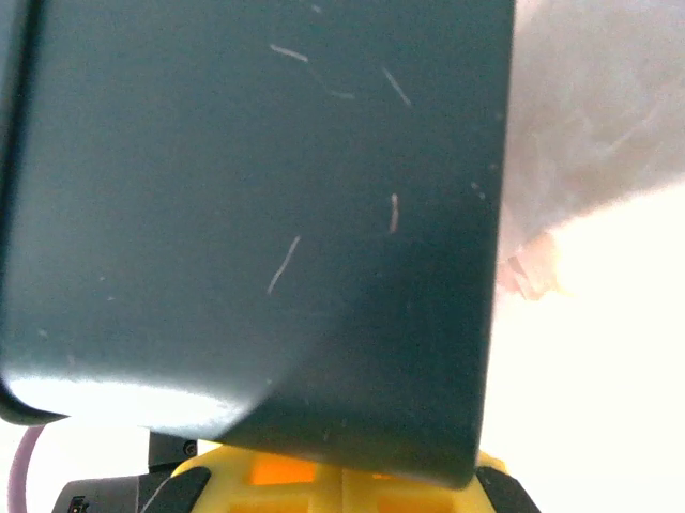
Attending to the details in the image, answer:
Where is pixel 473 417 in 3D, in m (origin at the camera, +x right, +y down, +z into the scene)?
(0.016, 0.019, 0.051)

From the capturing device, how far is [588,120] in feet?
0.399

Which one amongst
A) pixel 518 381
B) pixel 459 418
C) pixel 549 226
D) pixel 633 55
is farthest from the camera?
pixel 518 381

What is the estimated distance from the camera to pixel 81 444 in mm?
677

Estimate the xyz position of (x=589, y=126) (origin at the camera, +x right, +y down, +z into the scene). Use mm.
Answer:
(72, -39, 122)

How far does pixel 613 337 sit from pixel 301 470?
11.1 centimetres

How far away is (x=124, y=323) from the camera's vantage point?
0.200 feet

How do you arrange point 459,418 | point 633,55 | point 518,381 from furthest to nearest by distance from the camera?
point 518,381 → point 633,55 → point 459,418

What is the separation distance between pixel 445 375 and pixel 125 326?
0.045m

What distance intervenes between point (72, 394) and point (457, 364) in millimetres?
56

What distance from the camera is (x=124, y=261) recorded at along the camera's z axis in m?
0.059

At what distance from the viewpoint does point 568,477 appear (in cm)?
17.3

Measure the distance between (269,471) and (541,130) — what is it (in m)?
0.137

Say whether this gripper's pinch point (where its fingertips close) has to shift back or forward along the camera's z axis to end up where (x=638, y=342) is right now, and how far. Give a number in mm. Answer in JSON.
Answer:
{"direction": "forward", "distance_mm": 27}

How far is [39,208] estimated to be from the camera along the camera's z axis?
0.204 feet

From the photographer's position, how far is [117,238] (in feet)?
0.195

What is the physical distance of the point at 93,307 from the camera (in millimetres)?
62

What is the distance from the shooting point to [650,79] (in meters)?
0.099

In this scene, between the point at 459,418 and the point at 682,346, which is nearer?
the point at 459,418

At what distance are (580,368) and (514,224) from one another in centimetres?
6.1

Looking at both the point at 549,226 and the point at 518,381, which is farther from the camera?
the point at 518,381

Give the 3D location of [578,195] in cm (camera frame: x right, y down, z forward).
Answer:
(7.5, -2.1, 13.2)

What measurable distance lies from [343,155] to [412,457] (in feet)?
0.129

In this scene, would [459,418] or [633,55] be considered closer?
[459,418]

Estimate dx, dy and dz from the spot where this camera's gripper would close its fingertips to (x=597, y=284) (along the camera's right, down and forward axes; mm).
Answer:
(80, -28, 38)

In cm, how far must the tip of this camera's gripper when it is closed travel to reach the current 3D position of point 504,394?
15.8

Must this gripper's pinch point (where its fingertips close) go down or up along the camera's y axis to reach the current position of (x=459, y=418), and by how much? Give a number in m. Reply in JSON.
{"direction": "up", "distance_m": 0.016}
